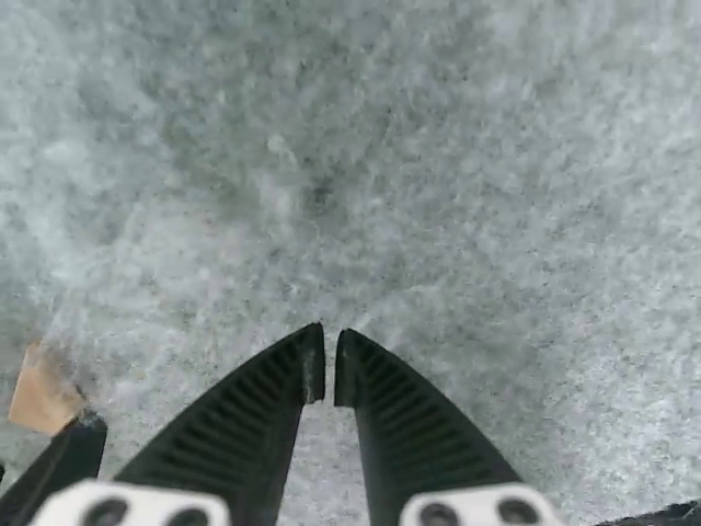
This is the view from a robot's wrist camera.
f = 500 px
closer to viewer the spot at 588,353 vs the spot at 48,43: the spot at 48,43
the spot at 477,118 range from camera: 5.3 in
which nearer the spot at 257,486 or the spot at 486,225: the spot at 257,486
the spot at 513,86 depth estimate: 5.1 in
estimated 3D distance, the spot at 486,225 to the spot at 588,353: 2.2 in
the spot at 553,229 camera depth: 5.7 in
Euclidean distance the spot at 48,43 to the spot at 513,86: 4.9 in
